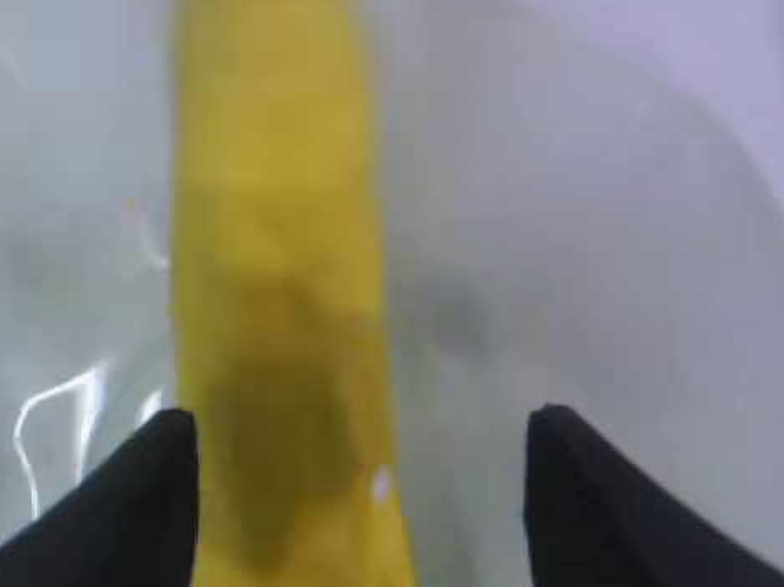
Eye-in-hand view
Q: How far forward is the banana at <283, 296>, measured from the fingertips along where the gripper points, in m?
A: 0.056 meters
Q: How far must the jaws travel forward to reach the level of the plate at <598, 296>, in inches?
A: 3.4 inches
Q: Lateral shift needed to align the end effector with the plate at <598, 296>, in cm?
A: 5.9 centimeters right
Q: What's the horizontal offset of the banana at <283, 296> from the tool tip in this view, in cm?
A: 1.7 centimeters left
